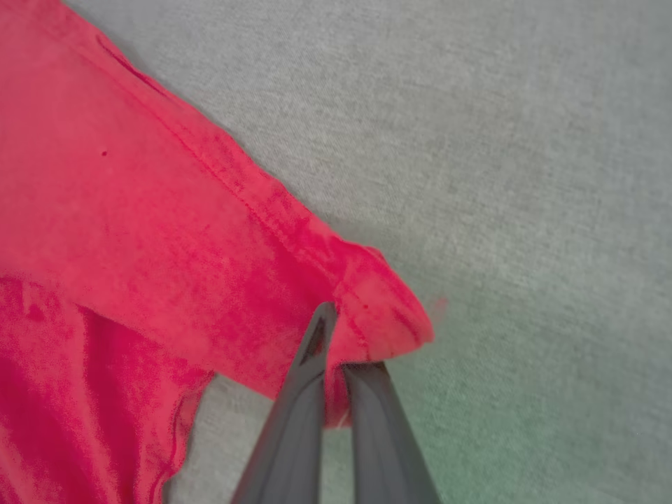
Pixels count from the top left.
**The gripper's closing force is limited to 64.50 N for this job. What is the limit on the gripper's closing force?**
64.50 N

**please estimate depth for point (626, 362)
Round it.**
0.12 meters

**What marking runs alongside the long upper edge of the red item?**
A line of stitching runs alongside that edge.

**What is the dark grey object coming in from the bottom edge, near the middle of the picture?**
It is a gripper with two tapered fingers.

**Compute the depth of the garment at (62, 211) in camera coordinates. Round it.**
0.14 meters

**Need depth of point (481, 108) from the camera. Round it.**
0.14 meters

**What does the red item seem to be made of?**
Soft fabric

